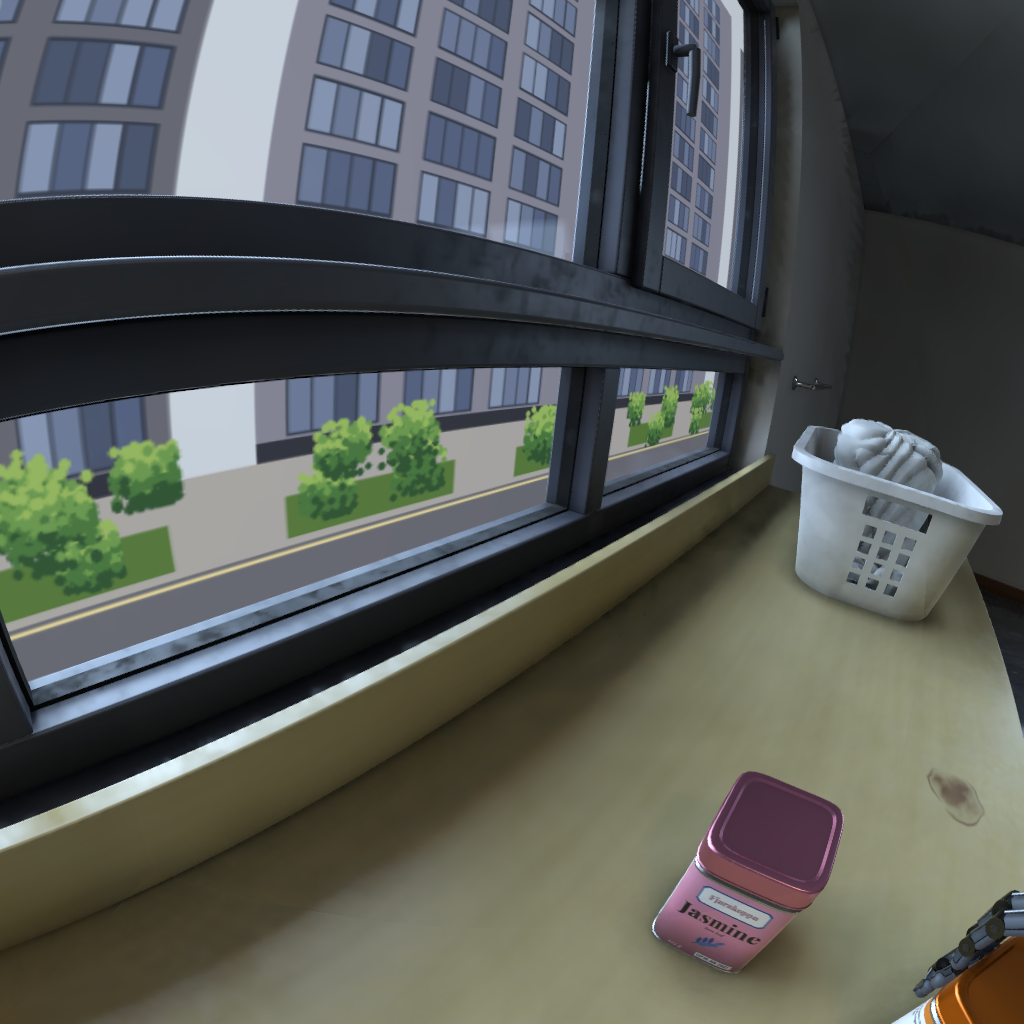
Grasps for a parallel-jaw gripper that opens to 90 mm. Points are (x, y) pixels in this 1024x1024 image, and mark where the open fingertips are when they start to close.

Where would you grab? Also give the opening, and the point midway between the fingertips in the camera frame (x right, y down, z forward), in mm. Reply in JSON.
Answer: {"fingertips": [[680, 861], [819, 899]], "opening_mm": 90, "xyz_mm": [136, 210, 227]}

